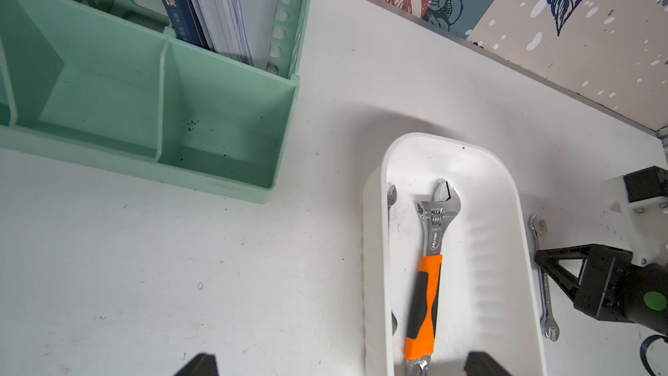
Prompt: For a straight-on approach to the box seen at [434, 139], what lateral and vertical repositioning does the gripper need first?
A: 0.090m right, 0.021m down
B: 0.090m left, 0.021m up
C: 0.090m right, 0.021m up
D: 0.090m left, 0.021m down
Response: C

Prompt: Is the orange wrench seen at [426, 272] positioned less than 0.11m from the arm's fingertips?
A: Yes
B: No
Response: B

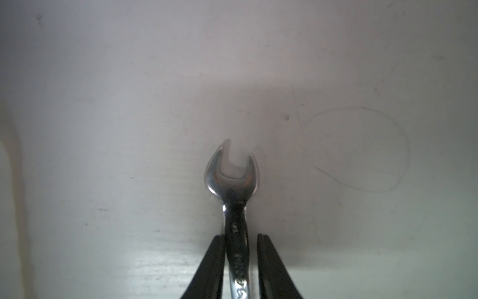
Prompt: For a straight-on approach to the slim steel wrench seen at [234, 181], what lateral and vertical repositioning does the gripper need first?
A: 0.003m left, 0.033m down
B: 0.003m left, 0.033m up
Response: B

